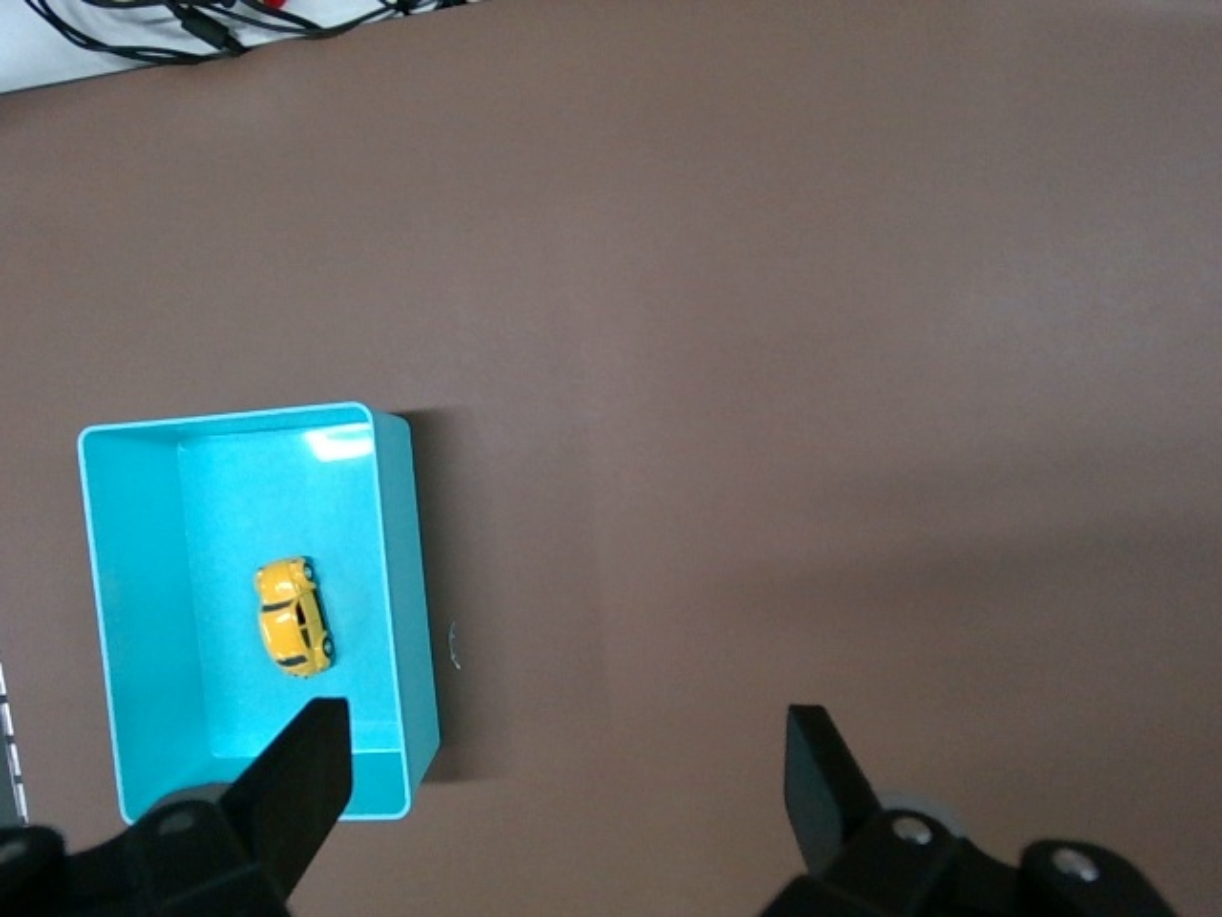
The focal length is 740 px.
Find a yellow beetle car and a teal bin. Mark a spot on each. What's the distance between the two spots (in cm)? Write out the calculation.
Yellow beetle car: pixel (298, 644), depth: about 63.9 cm
Teal bin: pixel (197, 501), depth: about 67.6 cm
Difference across the image: about 16.4 cm
Depth difference = 67.6 - 63.9 = 3.7 cm
Distance = sqrt(difference across the image^2 + depth difference^2) = sqrt(16.4^2 + 3.7^2) = 16.8 cm
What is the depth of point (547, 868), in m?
0.657
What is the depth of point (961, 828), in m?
0.626
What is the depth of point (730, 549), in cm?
63.4
